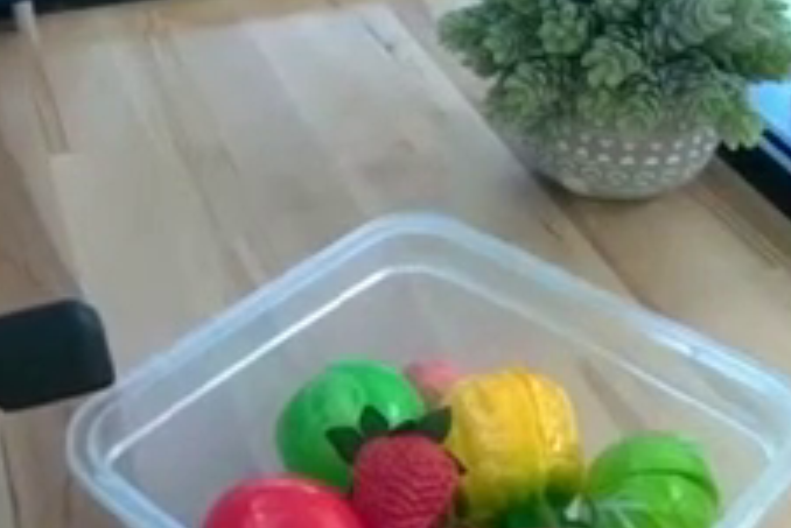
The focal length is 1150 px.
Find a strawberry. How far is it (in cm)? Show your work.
Position in the image: (404, 466)
Endpoints: (352, 493), (452, 460)
Apparent size = sqrt((452 - 352)**2 + (493 - 460)**2) = 105 px
True size ~ 3.2 cm
Distance from the camera = focal length * true size / apparent size = 1150 * 3.2 / 105 = 35.0 cm
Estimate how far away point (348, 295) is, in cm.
41.7
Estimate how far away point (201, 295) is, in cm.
49.2
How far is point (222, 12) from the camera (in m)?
0.703
